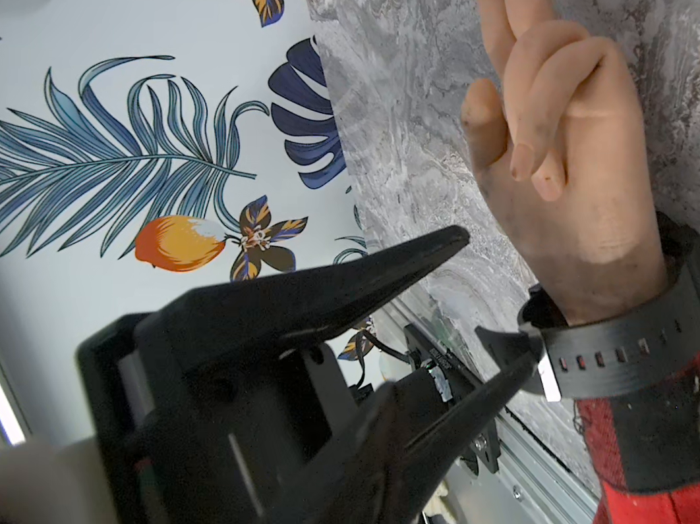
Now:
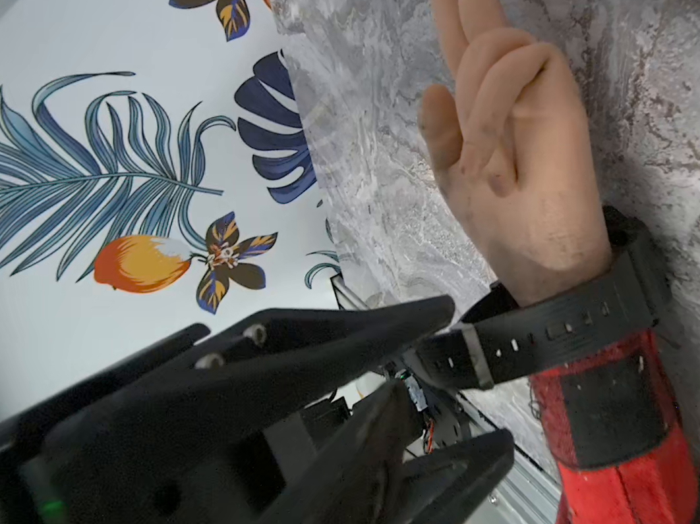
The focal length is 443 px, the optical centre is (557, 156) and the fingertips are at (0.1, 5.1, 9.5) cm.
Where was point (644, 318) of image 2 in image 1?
out of view
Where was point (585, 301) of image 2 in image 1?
[642, 323]
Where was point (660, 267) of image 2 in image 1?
out of view
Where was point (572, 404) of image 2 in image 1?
[621, 424]
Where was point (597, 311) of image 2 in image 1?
[653, 331]
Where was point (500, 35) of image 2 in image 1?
[552, 28]
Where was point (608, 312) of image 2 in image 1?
[664, 332]
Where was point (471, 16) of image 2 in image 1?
[518, 6]
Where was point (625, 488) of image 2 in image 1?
[677, 517]
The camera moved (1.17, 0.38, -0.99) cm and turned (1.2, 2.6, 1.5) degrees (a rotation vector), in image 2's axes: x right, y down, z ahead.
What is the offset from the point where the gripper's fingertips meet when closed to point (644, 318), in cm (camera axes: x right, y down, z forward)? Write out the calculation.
Same point in image 1: out of view, so can't triangulate
Estimated depth ≈ 16.3 cm
Right of the camera ≈ 3.2 cm
Down from the camera ≈ 5.6 cm
Offset = (right, down, depth) - fingertips = (3.2, 5.6, 16.3) - (0.1, 5.1, 9.5) = (3.1, 0.5, 6.8) cm
Would closing now pinch that exact spot? no
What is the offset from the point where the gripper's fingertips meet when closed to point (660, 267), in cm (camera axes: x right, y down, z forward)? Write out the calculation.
Same point in image 1: out of view, so can't triangulate
Estimated depth ≈ 18.3 cm
Right of the camera ≈ 4.3 cm
Down from the camera ≈ 4.3 cm
Offset = (right, down, depth) - fingertips = (4.3, 4.3, 18.3) - (0.1, 5.1, 9.5) = (4.2, -0.8, 8.8) cm
Would closing now pinch that exact spot? no
